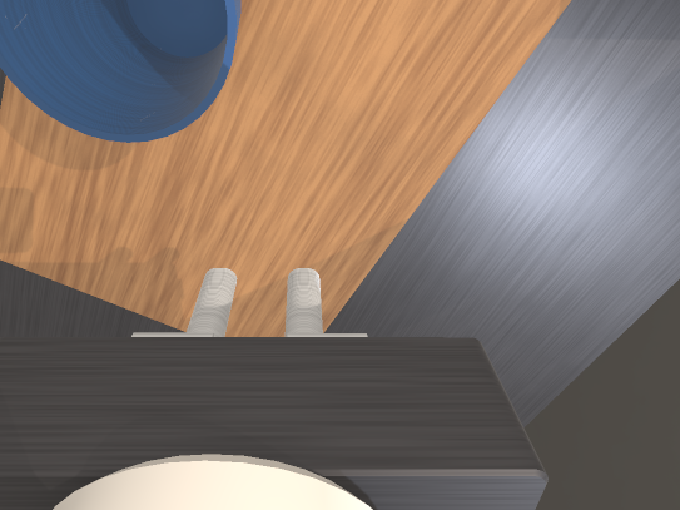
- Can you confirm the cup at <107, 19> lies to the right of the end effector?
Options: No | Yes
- No
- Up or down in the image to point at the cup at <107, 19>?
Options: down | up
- up
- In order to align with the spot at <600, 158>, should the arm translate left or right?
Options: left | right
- right
